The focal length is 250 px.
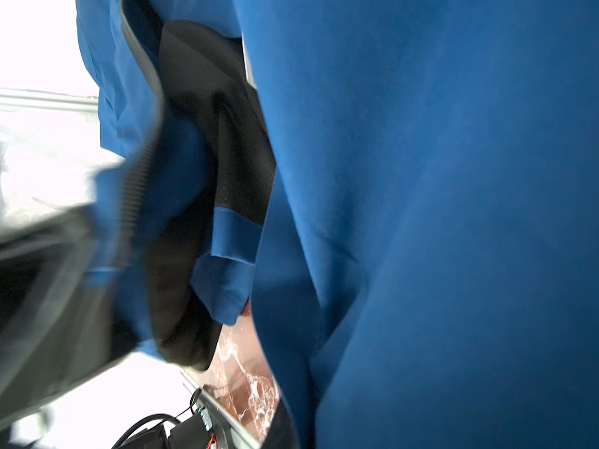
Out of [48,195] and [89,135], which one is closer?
[48,195]

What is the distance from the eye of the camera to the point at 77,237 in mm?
88

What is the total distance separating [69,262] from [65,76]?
2.745 feet

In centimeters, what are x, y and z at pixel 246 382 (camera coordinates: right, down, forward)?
(-6.2, 17.6, 30.3)

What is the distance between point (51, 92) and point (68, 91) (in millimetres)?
35

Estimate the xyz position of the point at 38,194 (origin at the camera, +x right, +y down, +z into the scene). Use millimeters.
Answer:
(-642, -70, 664)

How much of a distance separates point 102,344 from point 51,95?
869mm

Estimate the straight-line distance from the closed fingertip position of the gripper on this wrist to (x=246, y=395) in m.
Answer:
0.266

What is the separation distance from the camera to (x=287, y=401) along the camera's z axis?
0.070 metres

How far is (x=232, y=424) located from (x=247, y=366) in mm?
159

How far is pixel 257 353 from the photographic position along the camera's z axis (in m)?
0.260

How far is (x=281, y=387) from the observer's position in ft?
0.264

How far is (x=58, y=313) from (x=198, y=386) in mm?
548

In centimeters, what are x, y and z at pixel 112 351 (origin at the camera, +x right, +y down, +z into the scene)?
(-9.6, 6.2, 13.6)

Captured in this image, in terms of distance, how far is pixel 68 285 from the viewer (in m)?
0.090

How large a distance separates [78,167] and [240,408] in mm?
742

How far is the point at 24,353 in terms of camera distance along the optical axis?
0.093 meters

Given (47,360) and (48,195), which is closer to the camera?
(47,360)

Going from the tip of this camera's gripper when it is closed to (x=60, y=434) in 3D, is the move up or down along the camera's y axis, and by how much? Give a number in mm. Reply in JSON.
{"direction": "down", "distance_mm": 390}

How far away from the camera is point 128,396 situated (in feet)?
2.180

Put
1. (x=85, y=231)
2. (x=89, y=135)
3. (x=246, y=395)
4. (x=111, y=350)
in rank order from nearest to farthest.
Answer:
(x=85, y=231) → (x=111, y=350) → (x=246, y=395) → (x=89, y=135)

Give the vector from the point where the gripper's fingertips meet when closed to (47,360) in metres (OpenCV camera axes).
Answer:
(-0.101, -0.002, 0.008)

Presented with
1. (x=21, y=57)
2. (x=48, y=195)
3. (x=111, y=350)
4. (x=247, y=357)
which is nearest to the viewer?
(x=111, y=350)

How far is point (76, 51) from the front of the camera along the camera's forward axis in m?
0.609

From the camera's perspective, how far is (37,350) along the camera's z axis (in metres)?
0.096
